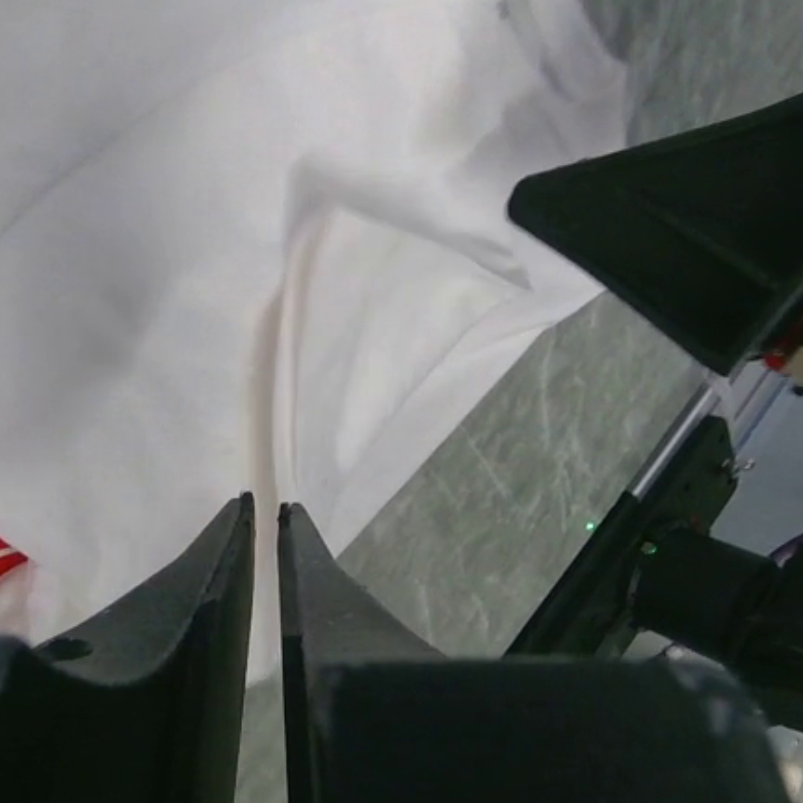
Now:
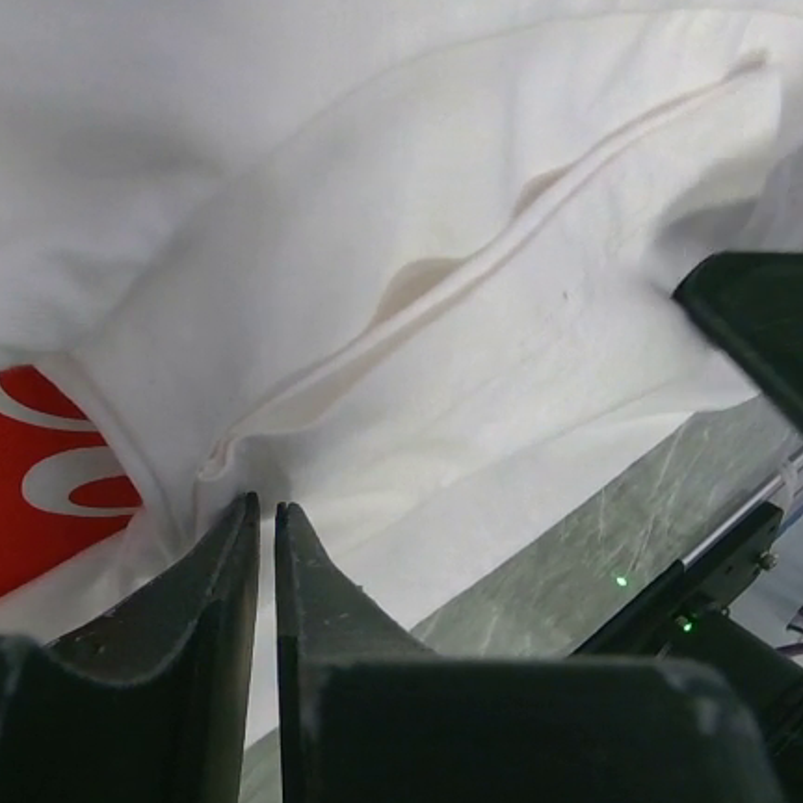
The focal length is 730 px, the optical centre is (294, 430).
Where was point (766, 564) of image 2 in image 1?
[734, 471]
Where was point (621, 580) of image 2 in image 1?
[562, 525]
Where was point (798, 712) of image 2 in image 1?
[758, 598]
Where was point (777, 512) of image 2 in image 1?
[719, 421]
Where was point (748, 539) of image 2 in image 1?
[694, 455]
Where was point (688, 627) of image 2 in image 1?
[653, 550]
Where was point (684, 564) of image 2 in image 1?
[636, 494]
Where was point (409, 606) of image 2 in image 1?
hidden
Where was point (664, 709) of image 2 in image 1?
on the gripper
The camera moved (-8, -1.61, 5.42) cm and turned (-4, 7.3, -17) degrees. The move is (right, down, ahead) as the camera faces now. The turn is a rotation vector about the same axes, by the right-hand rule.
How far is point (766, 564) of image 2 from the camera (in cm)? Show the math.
Match in image 1: (734, 471)
Lens distortion: small
Corrected for the turn = (734, 471) rotated by (4, -7.3, 17) degrees = (593, 525)
Parallax in x = 593 − 766 = -173 px
Pixels from centre = 593 − 294 = 299 px
Depth = (focal length × move right − pixels from centre × move ahead) / parallax = (730 × (-8) − 299 × 5.42) / (-173) = (-5840 − 1620.58) / (-173) = -7460.58 / (-173) = 43.1 cm
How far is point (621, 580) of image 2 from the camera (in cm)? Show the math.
Match in image 1: (562, 525)
Lens distortion: small
Corrected for the turn = (562, 525) rotated by (4, -7.3, 17) degrees = (430, 529)
Parallax in x = 430 − 621 = -191 px
Pixels from centre = 430 − 294 = 136 px
Depth = (focal length × move right − pixels from centre × move ahead) / parallax = (730 × (-8) − 136 × 5.42) / (-191) = (-5840 − 737.12) / (-191) = -6577.12 / (-191) = 34.4 cm
